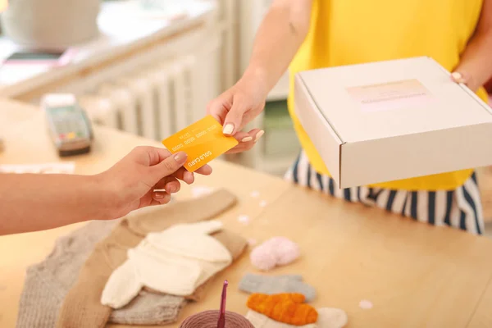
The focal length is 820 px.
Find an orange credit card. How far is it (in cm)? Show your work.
Position in the image: (200, 143)
Opposite edges: (167, 148), (233, 137)
Size in pixels = sqrt((233 - 167)^2 + (148 - 137)^2) = 67 px
Real size: about 9.4 cm
Distance from the camera = focal length * real size / size in pixels = 820 * 9.4 / 67 = 115.0 cm
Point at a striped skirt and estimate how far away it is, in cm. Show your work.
Position in the image: (403, 200)
Opposite edges: (285, 175), (482, 215)
Size in pixels = sqrt((482 - 285)^2 + (215 - 175)^2) = 201 px
Real size: about 34.5 cm
Distance from the camera = focal length * real size / size in pixels = 820 * 34.5 / 201 = 140.7 cm
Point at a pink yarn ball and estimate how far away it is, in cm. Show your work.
Position in the image: (275, 253)
Opposite edges: (251, 260), (298, 247)
Size in pixels = sqrt((298 - 251)^2 + (260 - 247)^2) = 49 px
Real size: about 7.8 cm
Distance from the camera = focal length * real size / size in pixels = 820 * 7.8 / 49 = 130.5 cm
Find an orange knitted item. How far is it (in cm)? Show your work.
Position in the image: (284, 307)
Opposite edges: (248, 299), (317, 315)
Size in pixels = sqrt((317 - 248)^2 + (315 - 299)^2) = 71 px
Real size: about 10.3 cm
Distance from the camera = focal length * real size / size in pixels = 820 * 10.3 / 71 = 119.0 cm
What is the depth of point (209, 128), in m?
1.176
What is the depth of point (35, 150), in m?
1.563
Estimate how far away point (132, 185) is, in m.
1.055
